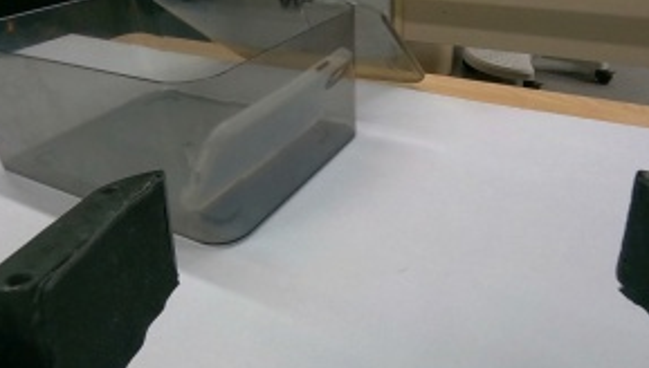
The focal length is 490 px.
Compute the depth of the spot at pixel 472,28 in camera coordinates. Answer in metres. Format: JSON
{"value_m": 1.391}

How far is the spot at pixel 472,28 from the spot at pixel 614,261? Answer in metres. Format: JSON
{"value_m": 1.285}

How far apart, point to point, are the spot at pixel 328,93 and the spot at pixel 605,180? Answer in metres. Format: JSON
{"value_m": 0.187}

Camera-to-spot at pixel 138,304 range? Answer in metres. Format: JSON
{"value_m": 0.081}

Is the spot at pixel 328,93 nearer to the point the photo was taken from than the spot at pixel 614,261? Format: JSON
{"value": false}

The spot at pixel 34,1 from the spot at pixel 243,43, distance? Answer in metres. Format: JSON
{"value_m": 1.227}

